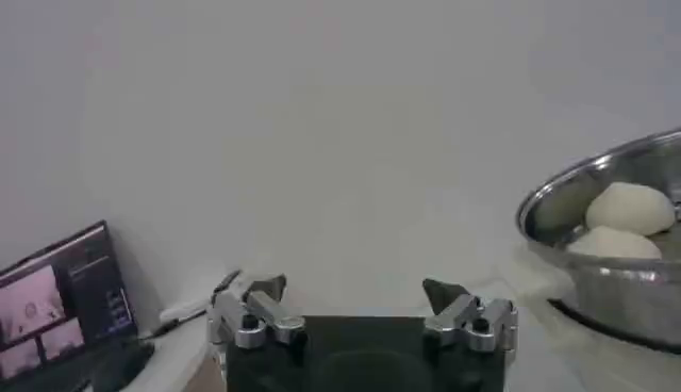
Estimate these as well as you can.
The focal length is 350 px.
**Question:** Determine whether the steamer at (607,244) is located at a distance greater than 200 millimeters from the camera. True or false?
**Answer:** True.

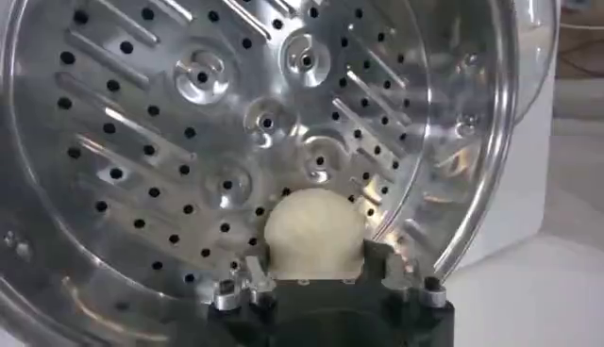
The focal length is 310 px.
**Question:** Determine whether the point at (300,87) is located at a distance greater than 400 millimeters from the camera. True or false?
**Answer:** False.

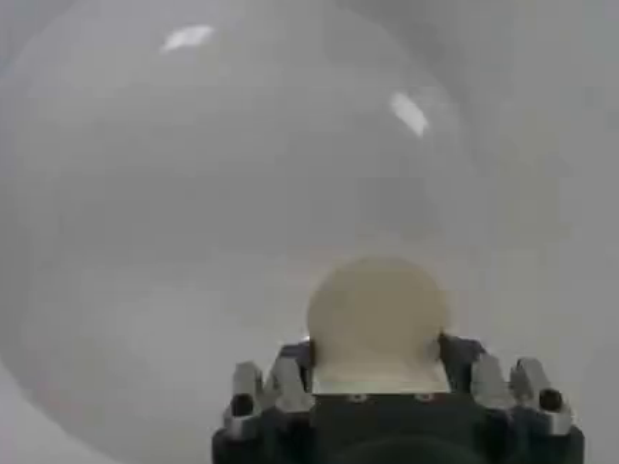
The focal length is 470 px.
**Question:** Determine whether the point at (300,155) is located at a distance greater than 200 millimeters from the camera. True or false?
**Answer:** True.

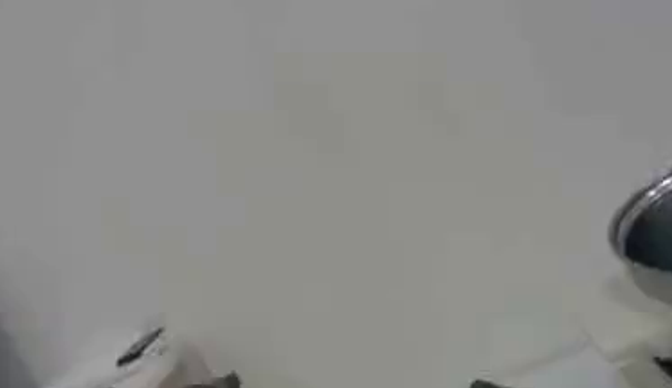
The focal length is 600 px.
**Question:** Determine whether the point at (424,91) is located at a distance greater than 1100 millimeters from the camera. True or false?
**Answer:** False.

